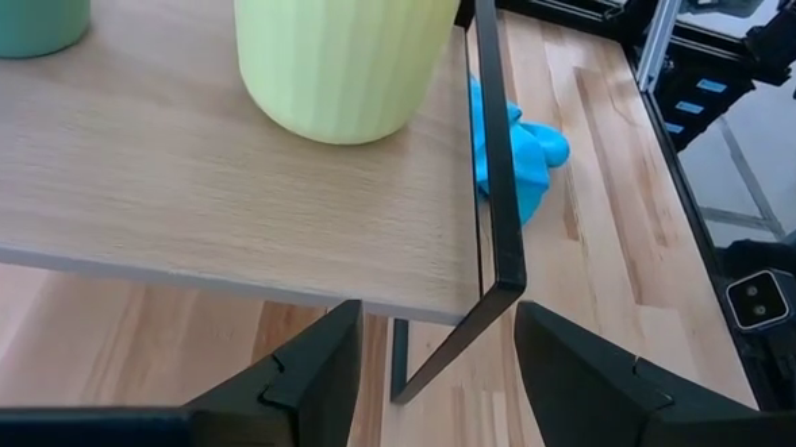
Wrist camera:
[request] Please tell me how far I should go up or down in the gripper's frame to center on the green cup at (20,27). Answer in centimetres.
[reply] Up 7.9 centimetres
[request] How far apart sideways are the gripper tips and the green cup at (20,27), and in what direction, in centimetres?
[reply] Left 16.4 centimetres
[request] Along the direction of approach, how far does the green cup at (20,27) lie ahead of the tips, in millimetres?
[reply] 95 millimetres
